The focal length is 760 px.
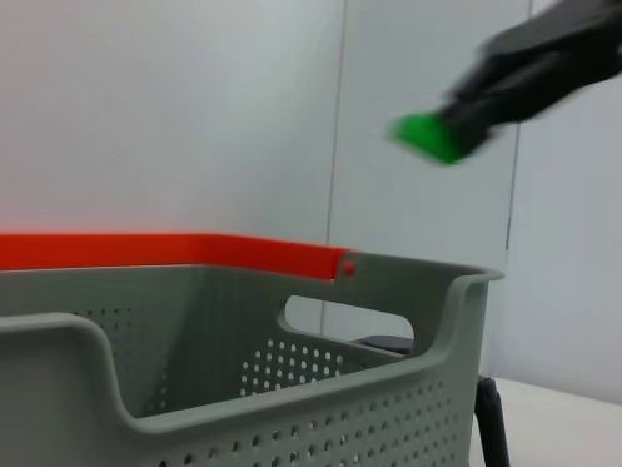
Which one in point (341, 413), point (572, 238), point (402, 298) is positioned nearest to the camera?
point (341, 413)

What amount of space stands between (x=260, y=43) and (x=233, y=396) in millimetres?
283

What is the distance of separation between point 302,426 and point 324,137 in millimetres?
436

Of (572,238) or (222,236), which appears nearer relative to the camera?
(222,236)

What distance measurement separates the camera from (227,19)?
1.945 feet

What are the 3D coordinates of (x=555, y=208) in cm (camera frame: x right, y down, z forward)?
(30.0, -3.1, 95.6)

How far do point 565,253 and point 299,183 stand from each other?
0.426 meters

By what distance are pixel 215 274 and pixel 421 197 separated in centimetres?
33.6

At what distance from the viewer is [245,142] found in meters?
0.621

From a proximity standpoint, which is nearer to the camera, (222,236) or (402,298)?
(402,298)

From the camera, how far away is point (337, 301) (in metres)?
0.516

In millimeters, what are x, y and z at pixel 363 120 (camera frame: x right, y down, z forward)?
(51, -109, 741)

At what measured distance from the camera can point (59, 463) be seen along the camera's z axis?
219mm

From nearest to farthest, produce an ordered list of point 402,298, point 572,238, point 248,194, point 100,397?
1. point 100,397
2. point 402,298
3. point 248,194
4. point 572,238

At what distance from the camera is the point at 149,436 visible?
0.784ft

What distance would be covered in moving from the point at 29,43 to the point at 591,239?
0.697 meters

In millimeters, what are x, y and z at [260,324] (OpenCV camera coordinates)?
(-36, 67, 554)

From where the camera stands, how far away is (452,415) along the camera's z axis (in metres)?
0.394

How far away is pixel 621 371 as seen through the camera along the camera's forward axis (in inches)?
35.84

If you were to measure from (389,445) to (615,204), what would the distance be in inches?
26.15

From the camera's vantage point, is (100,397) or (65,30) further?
(65,30)

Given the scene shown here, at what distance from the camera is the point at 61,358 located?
0.703 feet

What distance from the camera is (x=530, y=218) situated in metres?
0.976
